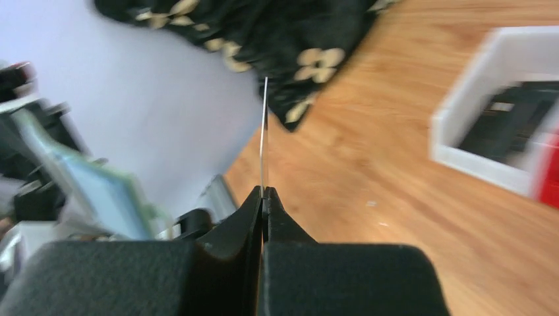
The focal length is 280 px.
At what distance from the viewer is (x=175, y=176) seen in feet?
2.85

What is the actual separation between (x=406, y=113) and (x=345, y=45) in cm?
23.3

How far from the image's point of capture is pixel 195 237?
558 mm

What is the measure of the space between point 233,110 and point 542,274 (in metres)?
0.73

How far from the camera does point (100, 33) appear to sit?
645mm

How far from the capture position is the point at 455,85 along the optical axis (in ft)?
1.48

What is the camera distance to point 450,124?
1.197ft

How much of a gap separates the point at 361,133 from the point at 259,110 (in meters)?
0.40

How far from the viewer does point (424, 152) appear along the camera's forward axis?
1.433 ft

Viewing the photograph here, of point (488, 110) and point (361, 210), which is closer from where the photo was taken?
point (488, 110)

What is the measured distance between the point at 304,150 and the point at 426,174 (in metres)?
0.28

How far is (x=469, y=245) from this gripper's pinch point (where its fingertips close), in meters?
0.32

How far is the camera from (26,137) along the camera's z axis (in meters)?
0.32

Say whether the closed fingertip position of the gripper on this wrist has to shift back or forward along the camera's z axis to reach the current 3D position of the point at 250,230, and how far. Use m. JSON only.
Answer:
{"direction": "back", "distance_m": 0.062}

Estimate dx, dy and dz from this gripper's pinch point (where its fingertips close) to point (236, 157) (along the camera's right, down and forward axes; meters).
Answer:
(-0.123, -0.015, 0.771)

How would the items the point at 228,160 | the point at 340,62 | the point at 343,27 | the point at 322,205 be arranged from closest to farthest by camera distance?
the point at 322,205 < the point at 343,27 < the point at 340,62 < the point at 228,160

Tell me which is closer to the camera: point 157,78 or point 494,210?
point 494,210

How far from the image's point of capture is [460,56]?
46.7 centimetres

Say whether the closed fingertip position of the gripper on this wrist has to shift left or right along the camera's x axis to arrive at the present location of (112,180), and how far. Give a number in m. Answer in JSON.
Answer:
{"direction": "left", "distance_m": 0.117}

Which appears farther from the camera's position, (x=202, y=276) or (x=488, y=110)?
(x=488, y=110)

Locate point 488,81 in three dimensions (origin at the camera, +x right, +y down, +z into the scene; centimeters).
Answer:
(27.6, -9.8, 36.7)

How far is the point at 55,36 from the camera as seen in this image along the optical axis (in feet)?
2.02

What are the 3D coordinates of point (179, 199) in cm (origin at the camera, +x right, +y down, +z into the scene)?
(-31.2, 13.8, 90.7)

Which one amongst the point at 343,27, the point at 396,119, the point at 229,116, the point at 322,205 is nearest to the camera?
the point at 396,119

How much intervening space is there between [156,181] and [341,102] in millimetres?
585

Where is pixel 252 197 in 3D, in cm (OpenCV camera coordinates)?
(-1.1, 1.8, 12.4)

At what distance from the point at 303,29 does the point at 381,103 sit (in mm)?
221
